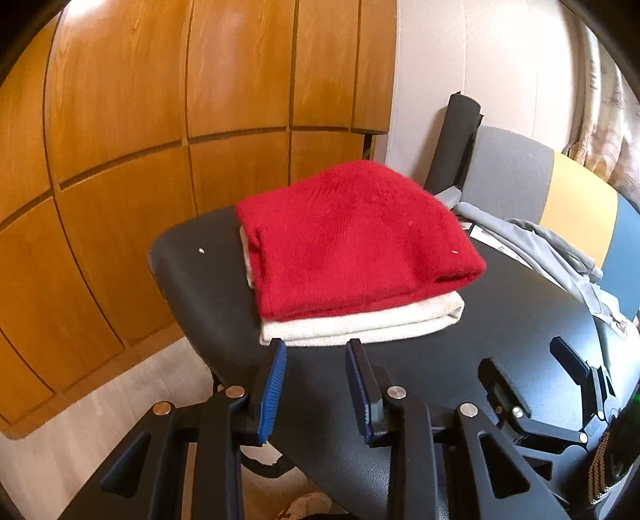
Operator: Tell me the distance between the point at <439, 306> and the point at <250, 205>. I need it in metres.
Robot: 0.244
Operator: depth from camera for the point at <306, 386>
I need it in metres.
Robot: 0.189
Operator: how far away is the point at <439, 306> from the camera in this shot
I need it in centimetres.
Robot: 22.9
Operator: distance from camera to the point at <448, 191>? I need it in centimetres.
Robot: 82.1
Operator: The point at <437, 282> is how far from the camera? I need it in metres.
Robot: 0.227
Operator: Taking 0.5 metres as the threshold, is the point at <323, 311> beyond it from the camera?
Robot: no
